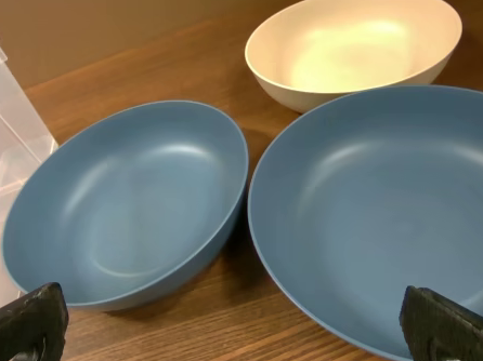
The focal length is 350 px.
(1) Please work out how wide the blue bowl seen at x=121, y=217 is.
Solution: Approx. 19.0 cm.
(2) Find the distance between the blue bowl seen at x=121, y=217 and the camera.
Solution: Approx. 31.1 cm.
